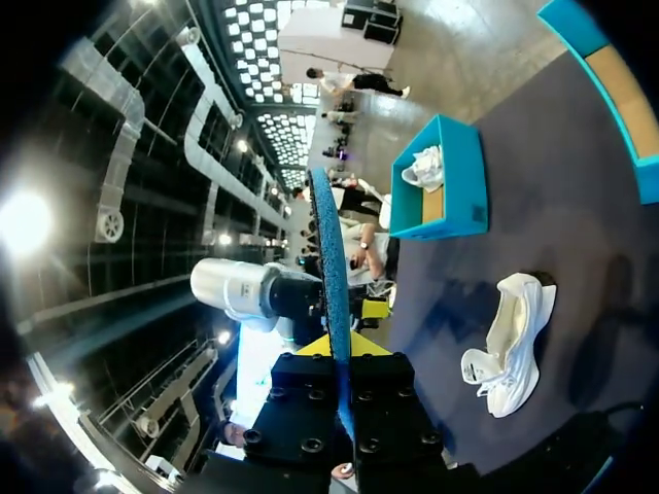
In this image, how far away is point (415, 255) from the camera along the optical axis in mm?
858

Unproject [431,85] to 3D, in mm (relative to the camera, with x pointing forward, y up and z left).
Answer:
(2010, 2161, -1135)

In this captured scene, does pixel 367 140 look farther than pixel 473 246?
Yes

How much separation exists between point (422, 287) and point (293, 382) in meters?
0.772

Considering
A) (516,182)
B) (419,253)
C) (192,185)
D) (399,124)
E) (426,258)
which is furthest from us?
(192,185)

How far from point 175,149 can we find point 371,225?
17.013 feet

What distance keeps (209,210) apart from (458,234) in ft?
22.945

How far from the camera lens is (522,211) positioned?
1.105 ft

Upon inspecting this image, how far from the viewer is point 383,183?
3.929 meters

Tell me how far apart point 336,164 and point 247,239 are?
4311 mm

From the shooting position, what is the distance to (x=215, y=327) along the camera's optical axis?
20.529 feet

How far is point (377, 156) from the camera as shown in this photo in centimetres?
431.8

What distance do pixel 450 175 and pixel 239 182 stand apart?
25.656ft

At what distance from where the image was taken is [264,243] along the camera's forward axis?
7.816m

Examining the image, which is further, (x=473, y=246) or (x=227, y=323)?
(x=227, y=323)

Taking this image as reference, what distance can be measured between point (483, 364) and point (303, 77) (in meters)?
6.895

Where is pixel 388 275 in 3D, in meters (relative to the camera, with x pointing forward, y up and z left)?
(1.647, -0.172, -0.345)

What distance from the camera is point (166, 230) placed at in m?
4.076

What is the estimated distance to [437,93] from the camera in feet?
6.274

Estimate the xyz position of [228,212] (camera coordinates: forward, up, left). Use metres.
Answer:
(6.783, 1.430, 4.085)

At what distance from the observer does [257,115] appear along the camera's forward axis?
632.3cm

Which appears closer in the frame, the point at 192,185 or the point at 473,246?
the point at 473,246

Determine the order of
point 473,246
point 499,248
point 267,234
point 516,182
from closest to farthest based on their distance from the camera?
point 516,182
point 499,248
point 473,246
point 267,234
